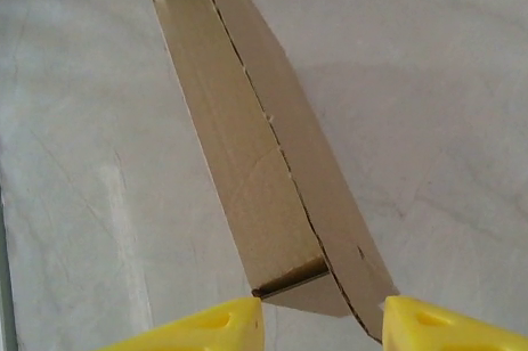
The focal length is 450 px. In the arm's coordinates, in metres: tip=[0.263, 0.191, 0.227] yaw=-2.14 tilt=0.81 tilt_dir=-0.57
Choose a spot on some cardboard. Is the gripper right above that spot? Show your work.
Cardboard: at (311, 259)
Going straight down, the gripper lands at: (322, 320)
Error right in the picture ≈ -0.003 m
Error up in the picture ≈ 0.019 m
Picture right, in the arm's axes = (cos(yaw), sin(yaw)) = (cos(-2.14), sin(-2.14)) = (-0.539, -0.842)
Picture up, in the arm's axes = (-sin(yaw), cos(yaw)) = (0.842, -0.539)
Move = error right × picture right + error up × picture up = -0.003 × (-0.539, -0.842) + 0.019 × (0.842, -0.539) = (0.018, -0.008) m
Target = tip + move = (0.263, 0.191) + (0.018, -0.008) = (0.281, 0.183) m
Length of the move = √(0.018² + (-0.008)²) = 0.01970 m
Lined up (within 0.02 m)? 0.01970 < 0.02, so yes
